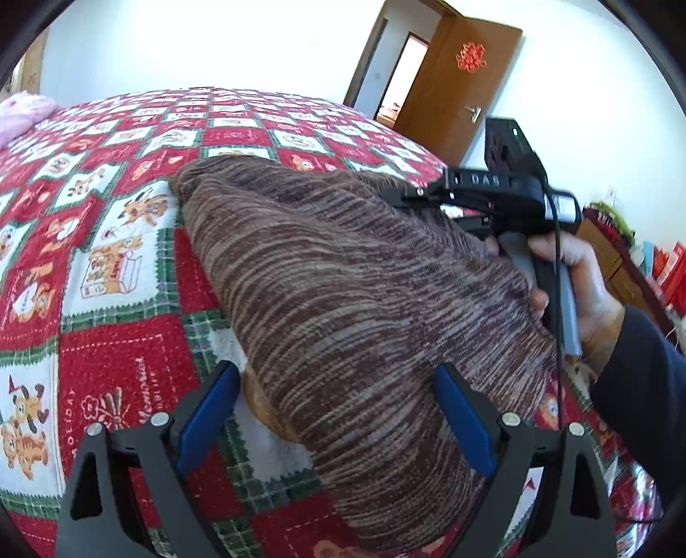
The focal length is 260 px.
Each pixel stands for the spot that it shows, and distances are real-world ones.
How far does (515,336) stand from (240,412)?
0.173 metres

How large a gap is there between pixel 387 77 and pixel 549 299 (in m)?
4.617

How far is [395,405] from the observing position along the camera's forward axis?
87 millimetres

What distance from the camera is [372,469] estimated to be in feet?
0.246

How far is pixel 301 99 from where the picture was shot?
0.823m

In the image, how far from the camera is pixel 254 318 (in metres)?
0.101

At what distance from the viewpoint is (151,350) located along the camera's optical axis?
104 mm

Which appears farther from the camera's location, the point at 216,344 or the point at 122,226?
the point at 122,226

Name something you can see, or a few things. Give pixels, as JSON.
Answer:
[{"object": "bed", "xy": [107, 215]}]

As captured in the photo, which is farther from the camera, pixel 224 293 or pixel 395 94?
pixel 395 94

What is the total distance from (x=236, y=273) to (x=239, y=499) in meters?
0.098

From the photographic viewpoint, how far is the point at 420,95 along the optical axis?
2.042 meters

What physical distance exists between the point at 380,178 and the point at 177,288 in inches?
7.69

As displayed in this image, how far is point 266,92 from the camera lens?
0.842 metres

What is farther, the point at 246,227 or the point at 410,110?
the point at 410,110

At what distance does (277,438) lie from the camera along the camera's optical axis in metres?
0.100

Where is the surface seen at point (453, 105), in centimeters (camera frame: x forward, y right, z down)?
(176.0, 107.5, -170.5)

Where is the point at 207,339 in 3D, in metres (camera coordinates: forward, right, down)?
(0.120, -0.065, 0.024)
